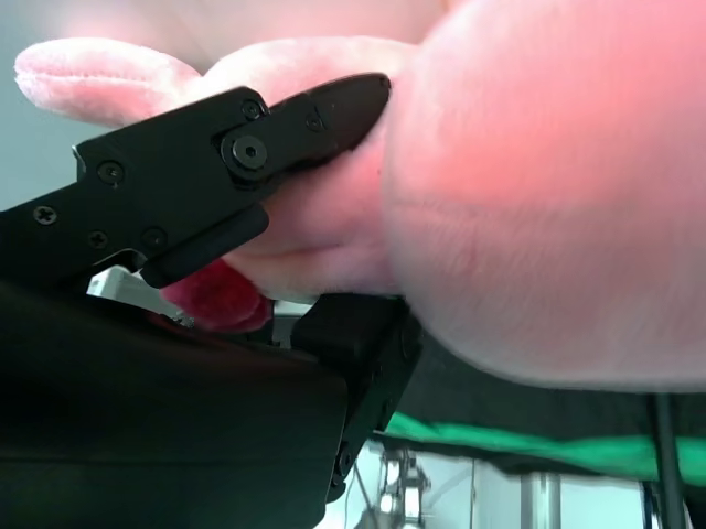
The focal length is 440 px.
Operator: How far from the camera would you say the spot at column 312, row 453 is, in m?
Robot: 0.079
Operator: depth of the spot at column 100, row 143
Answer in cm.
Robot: 6.4
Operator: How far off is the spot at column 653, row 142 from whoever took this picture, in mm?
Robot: 69
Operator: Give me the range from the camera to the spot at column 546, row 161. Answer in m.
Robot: 0.076
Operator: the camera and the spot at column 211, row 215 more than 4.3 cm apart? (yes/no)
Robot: Yes.
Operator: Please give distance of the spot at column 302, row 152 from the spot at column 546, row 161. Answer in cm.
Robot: 4.5
